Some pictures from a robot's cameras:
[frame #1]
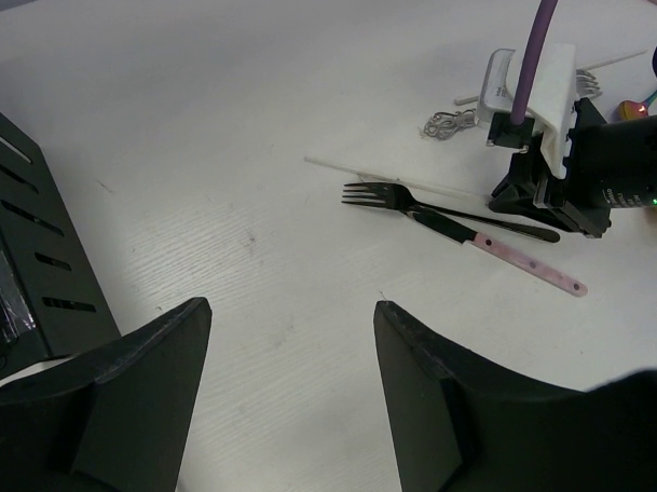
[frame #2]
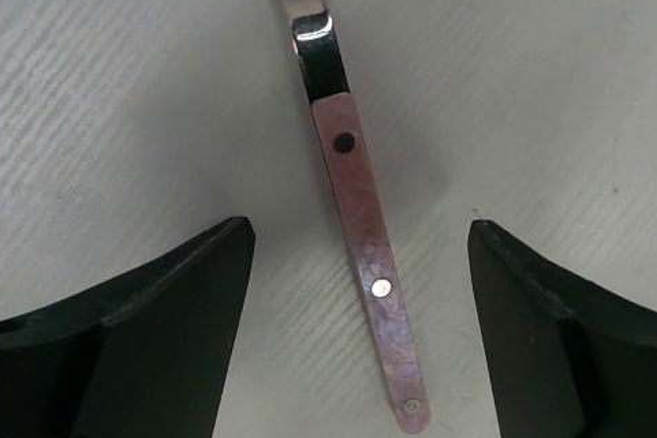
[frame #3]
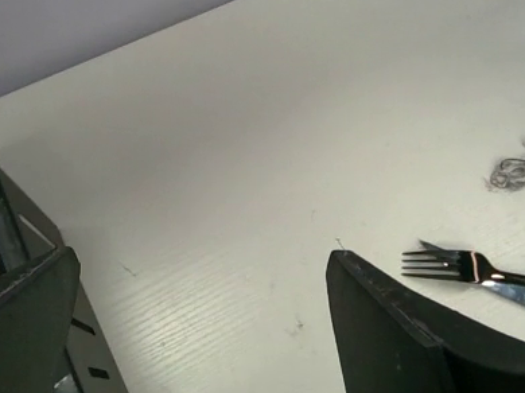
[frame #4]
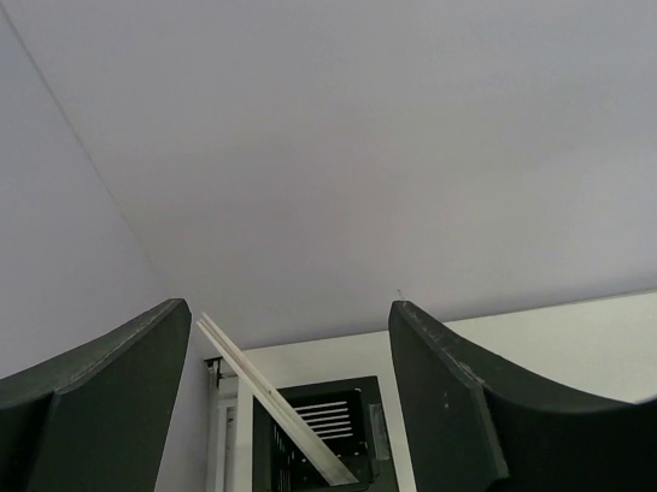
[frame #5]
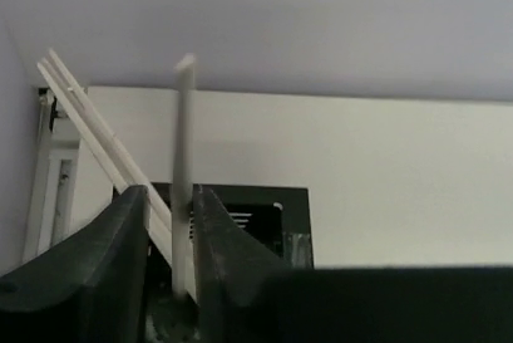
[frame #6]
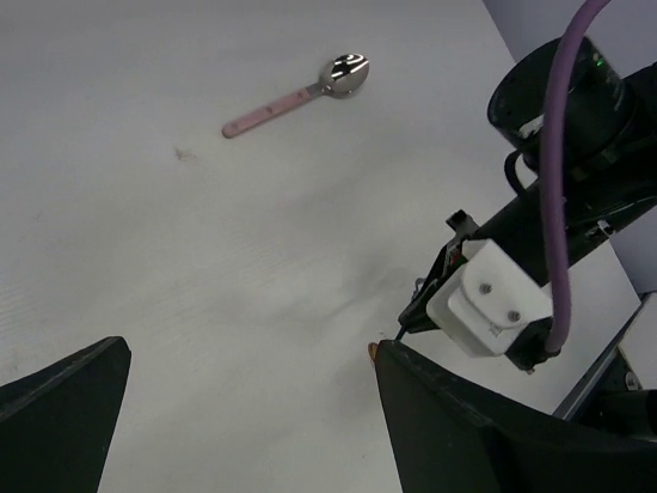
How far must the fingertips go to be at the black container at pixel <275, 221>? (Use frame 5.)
13.3cm.
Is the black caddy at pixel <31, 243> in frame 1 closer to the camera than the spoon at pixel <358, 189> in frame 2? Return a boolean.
False
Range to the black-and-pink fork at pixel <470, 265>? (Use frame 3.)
38.2cm.
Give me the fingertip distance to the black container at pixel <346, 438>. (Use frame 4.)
32.8cm.
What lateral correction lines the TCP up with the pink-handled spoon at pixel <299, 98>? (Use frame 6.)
Right: 3.4cm.
